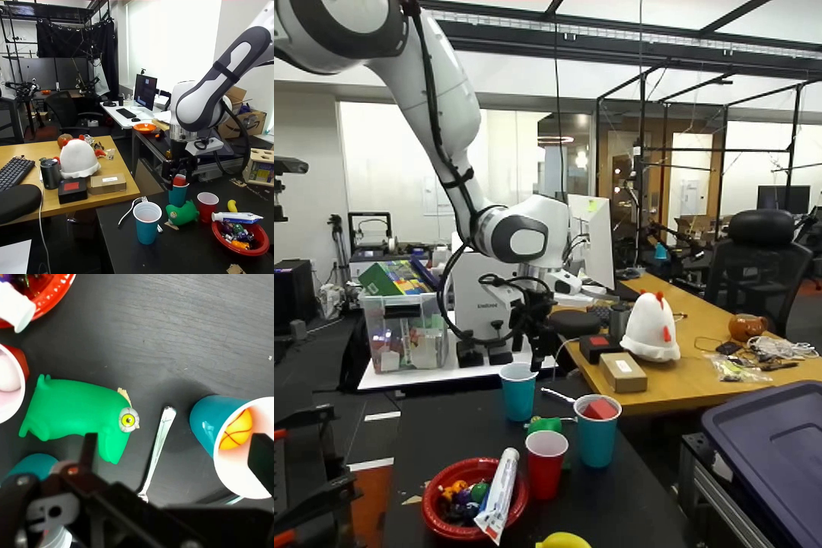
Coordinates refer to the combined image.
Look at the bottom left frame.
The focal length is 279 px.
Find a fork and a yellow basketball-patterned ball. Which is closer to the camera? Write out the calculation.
Fork: at (158, 441), depth ≈ 36.6 cm
Yellow basketball-patterned ball: at (235, 430), depth ≈ 31.2 cm
Comparison: 31.2 < 36.6
Answer: yellow basketball-patterned ball
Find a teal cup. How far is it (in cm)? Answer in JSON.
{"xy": [213, 422], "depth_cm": 28.0}
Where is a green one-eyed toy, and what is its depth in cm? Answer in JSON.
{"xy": [68, 406], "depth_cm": 28.9}
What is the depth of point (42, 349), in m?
0.330
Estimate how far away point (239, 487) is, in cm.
26.9
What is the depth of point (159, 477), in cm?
38.5
